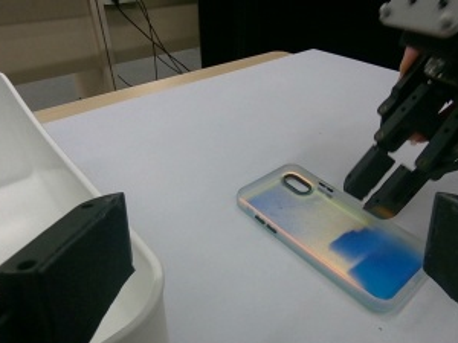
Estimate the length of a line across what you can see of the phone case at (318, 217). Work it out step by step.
Real size ~ 15.2 cm
Endpoints: (264, 177), (414, 289)
Apparent size = sqrt((414 - 264)**2 + (289 - 177)**2) = 187 px
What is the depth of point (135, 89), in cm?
53.4
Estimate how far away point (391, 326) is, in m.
0.192
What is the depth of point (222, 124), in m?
0.400
